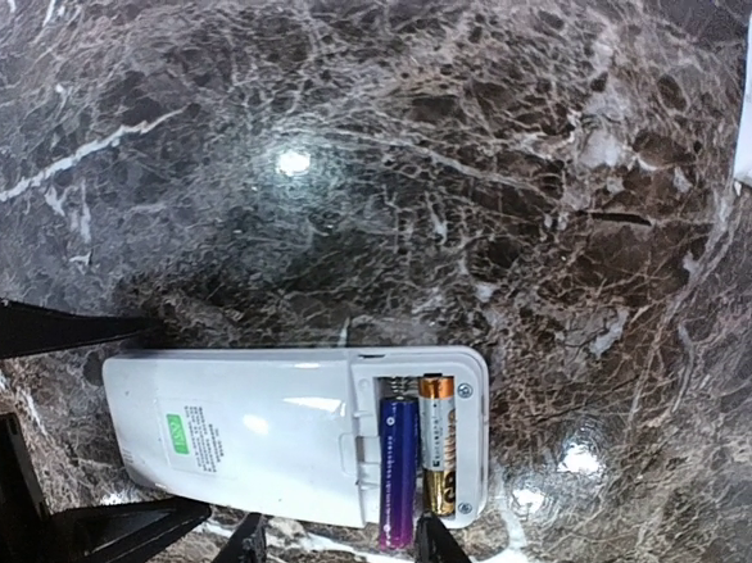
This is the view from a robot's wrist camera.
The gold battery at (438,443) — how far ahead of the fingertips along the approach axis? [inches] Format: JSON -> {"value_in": 0.9}
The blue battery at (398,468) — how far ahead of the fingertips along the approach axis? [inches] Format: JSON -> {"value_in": 0.8}
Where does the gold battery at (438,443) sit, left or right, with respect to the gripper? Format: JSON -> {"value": "right"}
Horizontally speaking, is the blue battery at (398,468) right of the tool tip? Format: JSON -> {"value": true}
